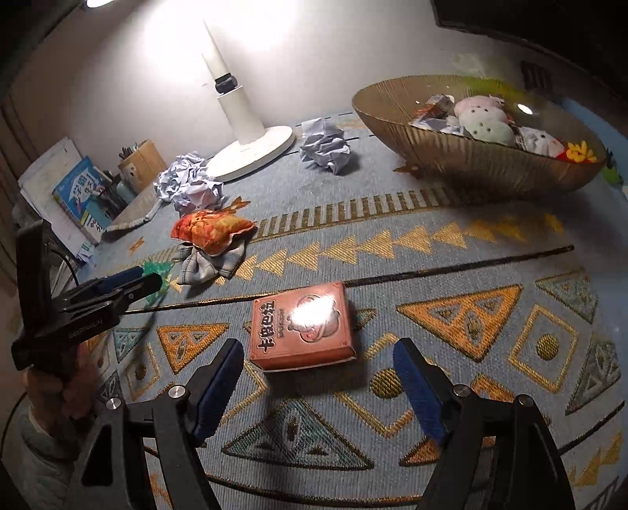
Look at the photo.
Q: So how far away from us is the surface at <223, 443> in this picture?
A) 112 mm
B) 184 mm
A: A
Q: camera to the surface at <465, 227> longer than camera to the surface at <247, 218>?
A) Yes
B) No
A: B
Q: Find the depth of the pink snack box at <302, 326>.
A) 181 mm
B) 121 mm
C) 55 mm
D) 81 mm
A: B
